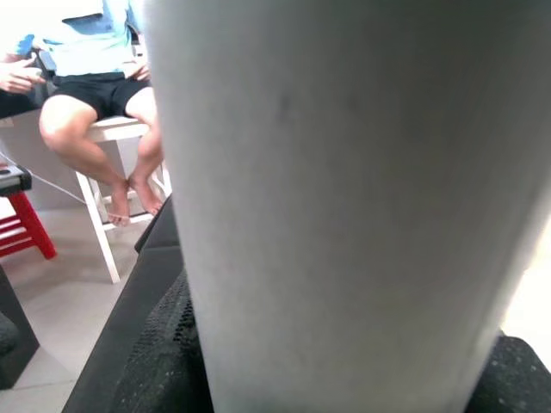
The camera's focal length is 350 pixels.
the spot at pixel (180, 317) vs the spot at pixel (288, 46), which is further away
the spot at pixel (180, 317)

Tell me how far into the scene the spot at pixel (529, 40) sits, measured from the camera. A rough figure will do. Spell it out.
four centimetres

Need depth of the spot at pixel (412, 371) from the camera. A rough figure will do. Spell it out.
six centimetres

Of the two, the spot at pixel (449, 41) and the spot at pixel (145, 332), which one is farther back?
the spot at pixel (145, 332)

